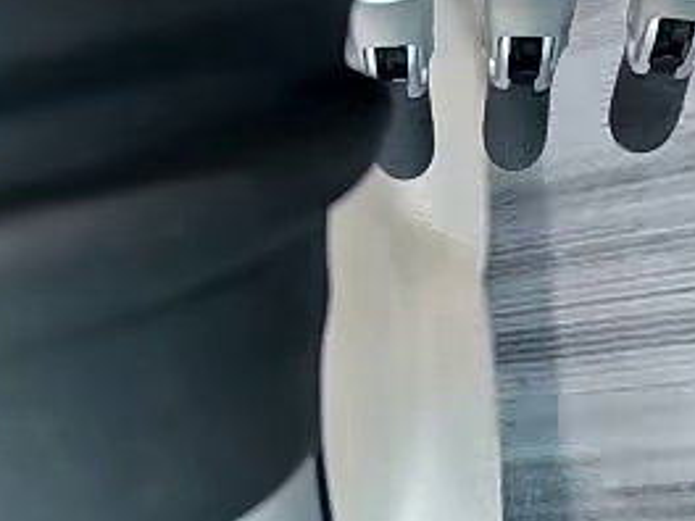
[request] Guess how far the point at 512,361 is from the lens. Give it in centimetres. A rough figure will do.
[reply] 62 cm
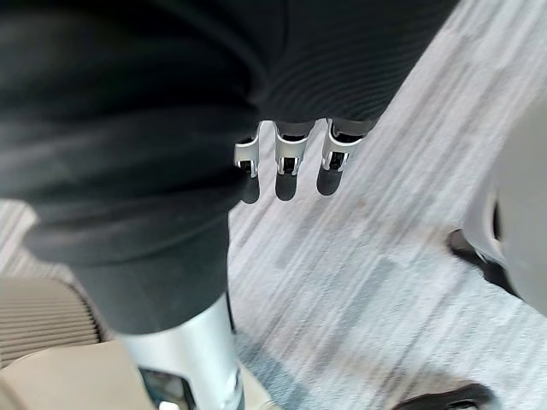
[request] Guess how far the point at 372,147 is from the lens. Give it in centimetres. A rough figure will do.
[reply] 57 cm
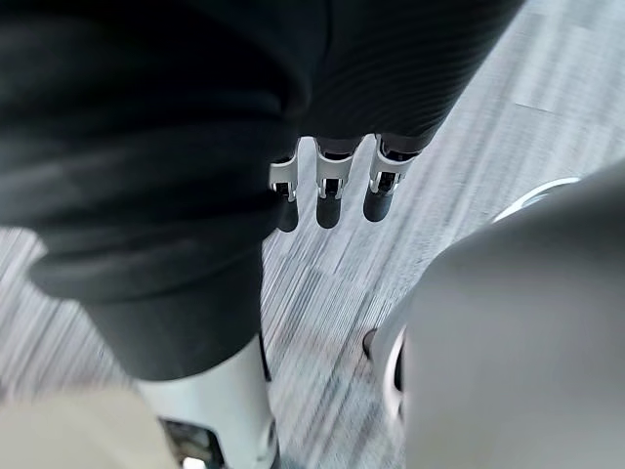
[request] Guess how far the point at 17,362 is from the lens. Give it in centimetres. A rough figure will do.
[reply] 71 cm
